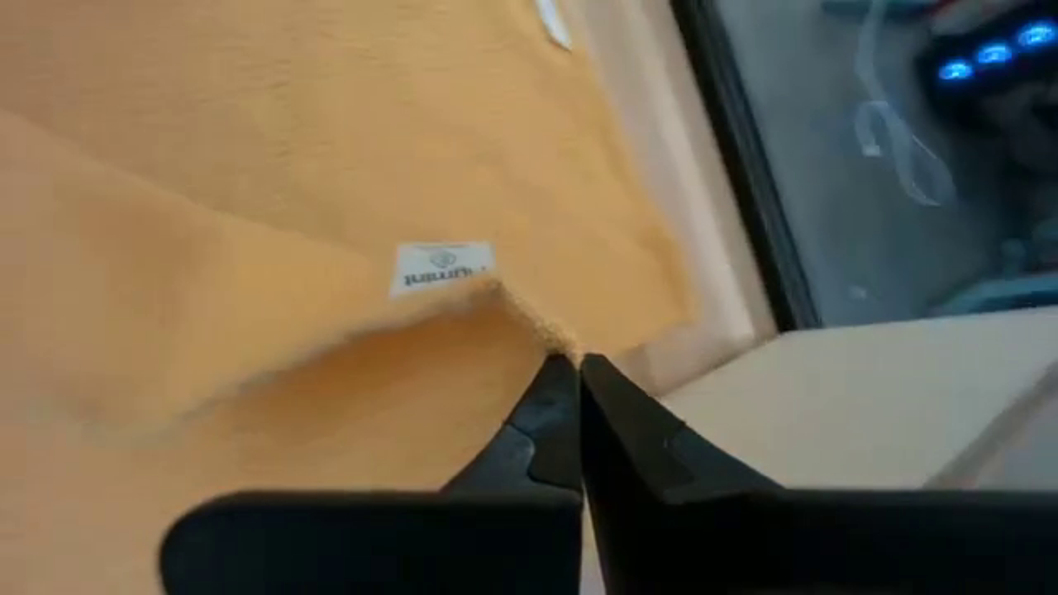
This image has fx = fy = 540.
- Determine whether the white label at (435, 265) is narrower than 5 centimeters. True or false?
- True.
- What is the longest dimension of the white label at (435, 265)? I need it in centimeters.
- 6 centimeters.
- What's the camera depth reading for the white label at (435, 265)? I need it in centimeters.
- 30 centimeters.
